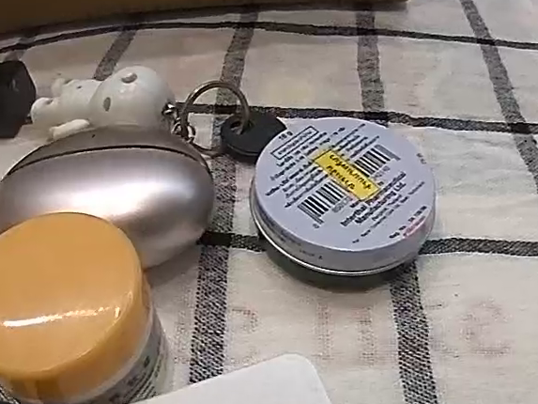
Q1. width check, the round grey tin @ <344, 193> vs 30 mm: is it wider
Yes or no?
A1. yes

Q2. Not the pixel distance, the real one: how far is the round grey tin @ <344, 193> from the yellow disc @ <52, 307>?
A2. around 77 mm

